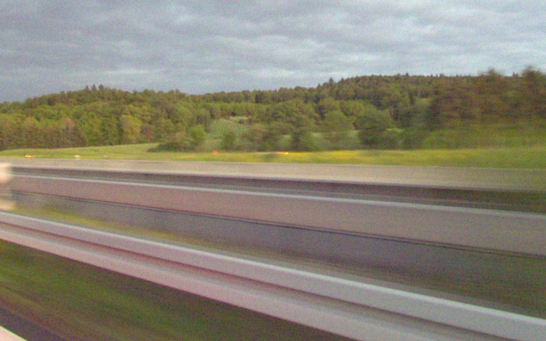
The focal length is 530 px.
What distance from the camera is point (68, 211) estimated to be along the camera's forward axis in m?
11.2

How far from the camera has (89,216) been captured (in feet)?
41.7

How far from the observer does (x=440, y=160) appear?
41.6m

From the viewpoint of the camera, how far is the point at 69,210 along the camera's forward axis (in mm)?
11258

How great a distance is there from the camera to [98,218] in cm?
1235

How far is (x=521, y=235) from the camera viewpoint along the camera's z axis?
376 inches
